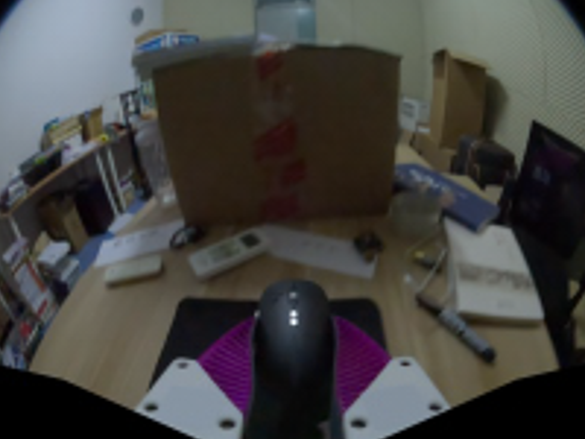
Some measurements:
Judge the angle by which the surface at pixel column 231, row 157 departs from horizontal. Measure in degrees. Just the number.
89
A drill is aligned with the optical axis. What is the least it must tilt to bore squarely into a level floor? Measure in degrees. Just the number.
58
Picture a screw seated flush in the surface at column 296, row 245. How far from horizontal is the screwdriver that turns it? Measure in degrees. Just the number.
90
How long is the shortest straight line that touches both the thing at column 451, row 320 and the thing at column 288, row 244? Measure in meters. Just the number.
0.07
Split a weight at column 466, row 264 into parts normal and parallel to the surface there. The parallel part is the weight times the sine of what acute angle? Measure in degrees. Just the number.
1
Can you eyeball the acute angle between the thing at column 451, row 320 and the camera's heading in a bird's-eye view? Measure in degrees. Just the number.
27
